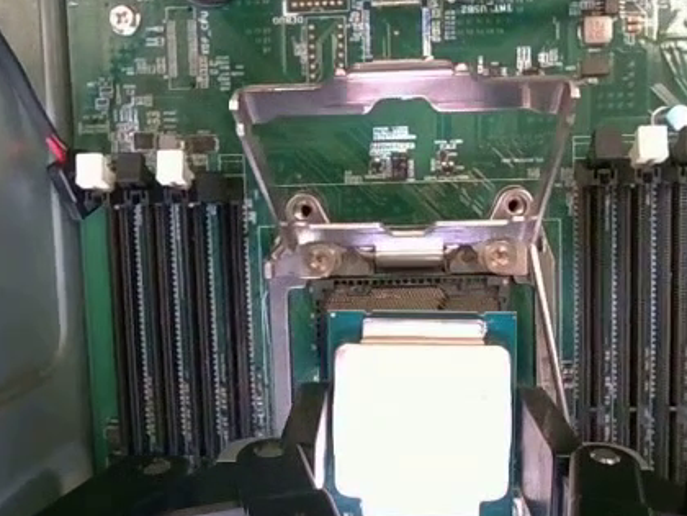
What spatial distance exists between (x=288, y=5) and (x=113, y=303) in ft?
0.308

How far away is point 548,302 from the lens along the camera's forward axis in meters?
0.169

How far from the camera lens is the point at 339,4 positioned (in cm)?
16.7

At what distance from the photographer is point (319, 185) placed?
0.569ft

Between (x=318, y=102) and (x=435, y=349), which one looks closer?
(x=318, y=102)

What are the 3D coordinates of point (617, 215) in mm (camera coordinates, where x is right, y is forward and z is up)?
(71, 162, 11)

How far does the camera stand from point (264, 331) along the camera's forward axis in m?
0.179

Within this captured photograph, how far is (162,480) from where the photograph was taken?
0.331 feet

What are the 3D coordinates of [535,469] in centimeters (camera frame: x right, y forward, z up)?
(3.8, 12.8, -4.2)

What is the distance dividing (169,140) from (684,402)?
0.154 metres

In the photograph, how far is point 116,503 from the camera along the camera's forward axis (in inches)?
3.71

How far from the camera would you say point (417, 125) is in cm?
16.8

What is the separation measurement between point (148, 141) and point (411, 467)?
109 millimetres

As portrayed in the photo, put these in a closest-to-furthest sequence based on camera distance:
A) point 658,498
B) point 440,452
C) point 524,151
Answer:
point 658,498, point 440,452, point 524,151

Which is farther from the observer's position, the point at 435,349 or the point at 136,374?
the point at 136,374

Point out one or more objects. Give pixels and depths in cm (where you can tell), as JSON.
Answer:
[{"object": "metal load plate", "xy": [406, 97]}, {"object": "green motherboard", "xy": [244, 48], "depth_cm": 17.1}, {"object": "socket", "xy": [406, 295], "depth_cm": 16.6}, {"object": "cpu", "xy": [422, 400], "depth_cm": 14.1}]

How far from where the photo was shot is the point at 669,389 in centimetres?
16.7

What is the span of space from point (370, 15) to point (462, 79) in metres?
0.069
